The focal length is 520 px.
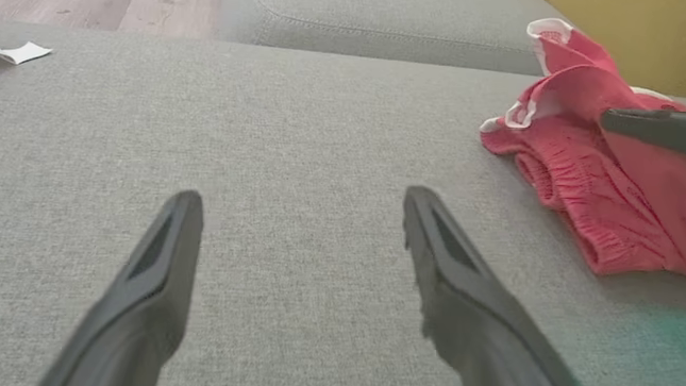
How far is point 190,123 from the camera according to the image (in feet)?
1.045

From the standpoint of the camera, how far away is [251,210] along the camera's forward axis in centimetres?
26.9

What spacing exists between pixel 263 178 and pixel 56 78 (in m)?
0.172

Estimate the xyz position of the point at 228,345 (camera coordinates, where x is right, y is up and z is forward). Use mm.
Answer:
(-47, -62, 211)

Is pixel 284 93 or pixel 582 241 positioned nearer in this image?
pixel 582 241

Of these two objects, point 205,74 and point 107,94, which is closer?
point 107,94

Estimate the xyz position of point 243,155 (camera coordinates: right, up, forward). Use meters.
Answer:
(-0.059, 0.022, 0.302)

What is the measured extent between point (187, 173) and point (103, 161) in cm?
4.6

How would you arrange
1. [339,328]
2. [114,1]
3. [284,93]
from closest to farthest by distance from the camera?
[339,328] < [284,93] < [114,1]

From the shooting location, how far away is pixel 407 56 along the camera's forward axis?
2.309 ft

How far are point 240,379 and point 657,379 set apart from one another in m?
0.190

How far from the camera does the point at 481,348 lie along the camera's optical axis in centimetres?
7.4

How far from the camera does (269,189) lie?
0.284 metres

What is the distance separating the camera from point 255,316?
0.223m

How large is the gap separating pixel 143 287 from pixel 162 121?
25.6 cm

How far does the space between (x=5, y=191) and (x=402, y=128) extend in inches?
9.70

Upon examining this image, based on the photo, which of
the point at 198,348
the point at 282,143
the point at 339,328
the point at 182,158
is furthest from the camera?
the point at 282,143

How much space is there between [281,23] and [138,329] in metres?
0.629

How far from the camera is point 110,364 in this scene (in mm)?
68

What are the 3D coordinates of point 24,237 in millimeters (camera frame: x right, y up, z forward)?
(-144, -21, 225)

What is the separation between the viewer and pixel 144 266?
0.284ft

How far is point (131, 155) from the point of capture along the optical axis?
281 mm
